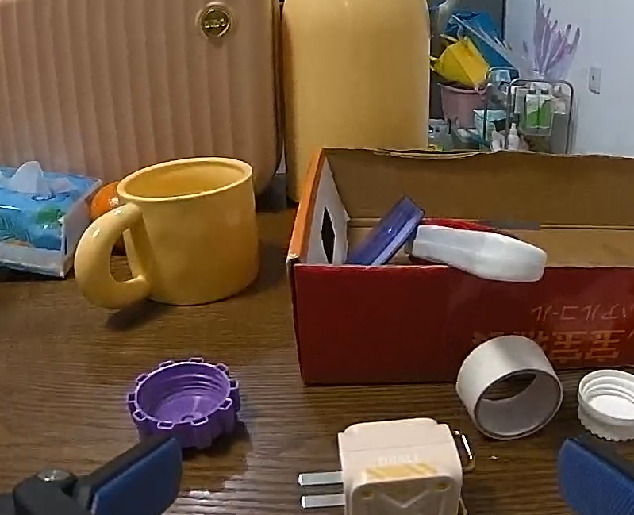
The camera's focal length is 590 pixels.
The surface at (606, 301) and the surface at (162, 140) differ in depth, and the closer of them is the surface at (606, 301).
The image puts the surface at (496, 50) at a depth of 2299 mm.
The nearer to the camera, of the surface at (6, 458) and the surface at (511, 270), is the surface at (511, 270).
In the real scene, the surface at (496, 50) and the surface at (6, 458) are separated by 2431 mm, point to point.
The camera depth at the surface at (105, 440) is 272 mm.
